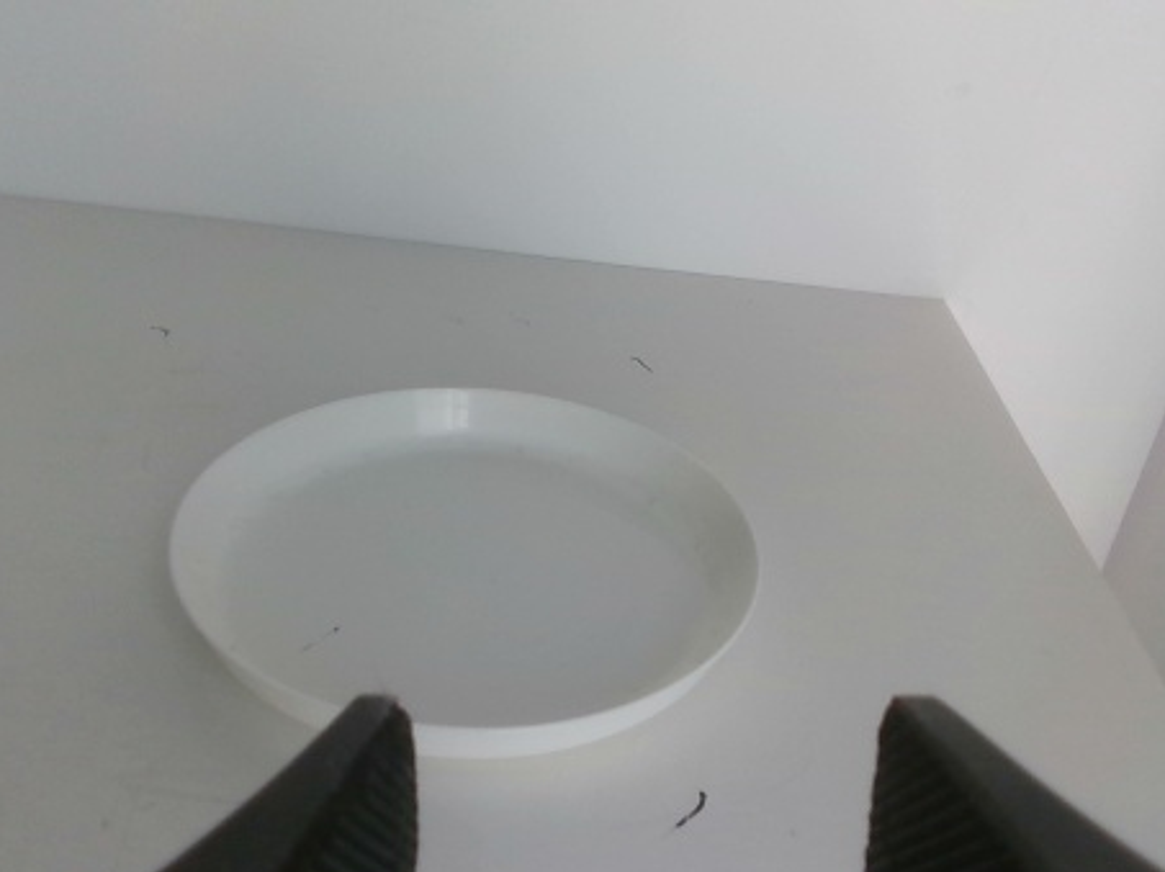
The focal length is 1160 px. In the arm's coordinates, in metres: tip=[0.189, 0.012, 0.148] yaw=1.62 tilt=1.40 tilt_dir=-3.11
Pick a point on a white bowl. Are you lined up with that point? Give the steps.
White bowl: pixel (464, 554)
Where the gripper would land if it went straight down: below the picture
Gap right in the picture ≈ -0.037 m
Gap up in the picture ≈ 0.237 m
Picture right, in the arm's axes = (cos(yaw), sin(yaw)) = (cos(1.62), sin(1.62)) = (-0.049, 0.999)
Picture up, in the arm's axes = (-sin(yaw), cos(yaw)) = (-0.999, -0.049)
Move = gap right · picture right + gap up · picture up = -0.037 · (-0.049, 0.999) + 0.237 · (-0.999, -0.049) = (-0.235, -0.049) m
Goal = tip + move = (0.189, 0.012) + (-0.235, -0.049) = (-0.046, -0.037) m
Length of the move = √((-0.235)² + (-0.049)²) = 0.240 m
Lined up (within 0.02 m)? 0.240 ≥ 0.02, so no
